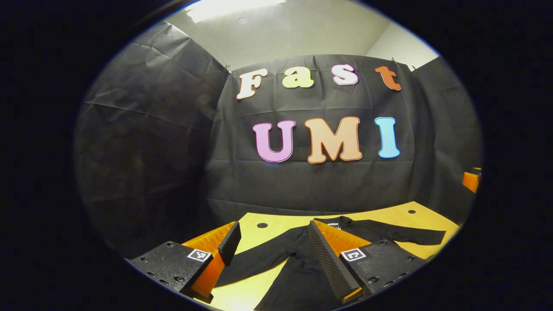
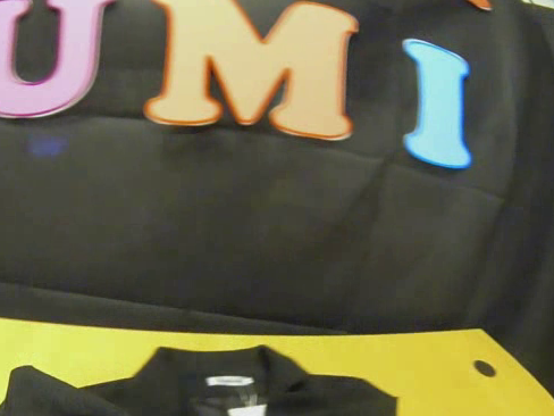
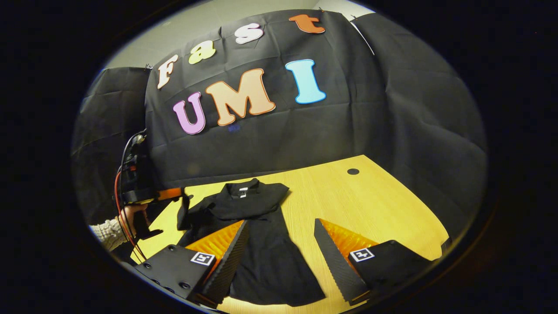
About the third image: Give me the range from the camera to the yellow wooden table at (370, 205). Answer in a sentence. The yellow wooden table at (370, 205) has a depth from the camera of 33.6 cm.
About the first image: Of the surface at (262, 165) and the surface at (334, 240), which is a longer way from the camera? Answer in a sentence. Comparing the surface at (334, 240) and the surface at (262, 165), the more distant object is the surface at (262, 165).
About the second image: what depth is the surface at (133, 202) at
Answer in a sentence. The camera sees the surface at (133, 202) at a depth of 54.6 cm.
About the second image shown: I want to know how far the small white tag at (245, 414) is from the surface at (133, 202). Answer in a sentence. The surface at (133, 202) lies at a distance from the small white tag at (245, 414) of about 40.2 cm.
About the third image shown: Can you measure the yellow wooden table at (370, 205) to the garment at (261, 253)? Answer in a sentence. A straight line from the yellow wooden table at (370, 205) to the garment at (261, 253) would be 32.7 cm long.
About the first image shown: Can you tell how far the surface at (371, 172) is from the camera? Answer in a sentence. The range from the camera to the surface at (371, 172) is 66.0 cm.
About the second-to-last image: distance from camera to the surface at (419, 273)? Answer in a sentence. Along the camera's viewing axis, the surface at (419, 273) is 61.8 cm out.
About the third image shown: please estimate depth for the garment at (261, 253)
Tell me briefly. The garment at (261, 253) is at a depth of 28.0 cm.
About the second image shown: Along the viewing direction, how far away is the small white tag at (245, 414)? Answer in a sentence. Seen from the camera, the small white tag at (245, 414) lies at a depth of 30.3 cm.
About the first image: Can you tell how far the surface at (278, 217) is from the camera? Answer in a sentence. The surface at (278, 217) lies at roughly 64.7 cm from the camera.
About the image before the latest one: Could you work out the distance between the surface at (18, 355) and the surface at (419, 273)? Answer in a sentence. The distance from the surface at (18, 355) to the surface at (419, 273) is 64.6 cm.
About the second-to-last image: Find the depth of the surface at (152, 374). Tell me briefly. The surface at (152, 374) is at a depth of 33.3 cm.
